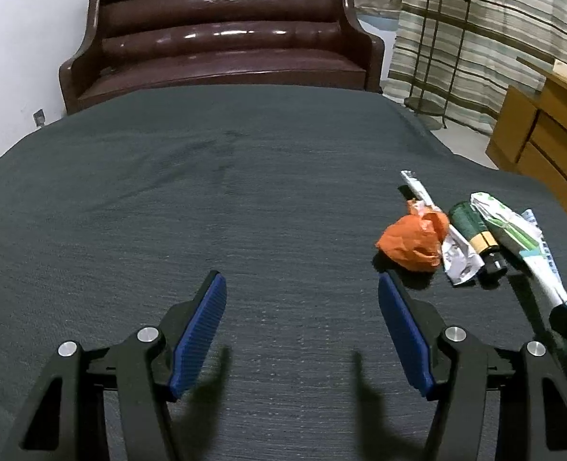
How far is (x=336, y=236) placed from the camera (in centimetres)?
20.6

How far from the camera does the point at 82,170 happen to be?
258 millimetres

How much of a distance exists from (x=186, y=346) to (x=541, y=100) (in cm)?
160.1

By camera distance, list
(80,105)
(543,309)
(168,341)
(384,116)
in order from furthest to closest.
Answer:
(80,105)
(384,116)
(543,309)
(168,341)

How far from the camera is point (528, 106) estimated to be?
1005mm

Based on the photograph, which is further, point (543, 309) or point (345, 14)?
point (345, 14)

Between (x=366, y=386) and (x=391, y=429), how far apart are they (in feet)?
0.091

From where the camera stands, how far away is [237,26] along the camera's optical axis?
1.546 meters

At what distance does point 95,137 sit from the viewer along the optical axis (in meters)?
0.312

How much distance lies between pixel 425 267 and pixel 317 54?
6.002 ft

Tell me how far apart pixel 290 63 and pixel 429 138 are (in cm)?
134.2

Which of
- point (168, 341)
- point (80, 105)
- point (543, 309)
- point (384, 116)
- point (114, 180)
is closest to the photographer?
point (168, 341)

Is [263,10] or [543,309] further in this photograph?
[263,10]

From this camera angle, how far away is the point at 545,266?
154 mm

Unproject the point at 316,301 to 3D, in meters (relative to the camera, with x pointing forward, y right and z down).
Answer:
(0.169, 0.019, 0.042)

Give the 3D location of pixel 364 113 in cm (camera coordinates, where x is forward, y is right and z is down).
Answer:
(41.0, 12.2, -17.6)

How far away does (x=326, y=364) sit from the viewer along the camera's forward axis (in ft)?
0.463

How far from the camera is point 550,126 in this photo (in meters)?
0.879

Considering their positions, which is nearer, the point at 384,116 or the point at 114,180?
the point at 114,180

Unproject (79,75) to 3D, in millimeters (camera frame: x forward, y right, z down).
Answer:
(1136, -1122, -784)

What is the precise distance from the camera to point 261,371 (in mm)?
138

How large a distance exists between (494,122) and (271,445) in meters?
2.218

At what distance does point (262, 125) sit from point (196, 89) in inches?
7.76
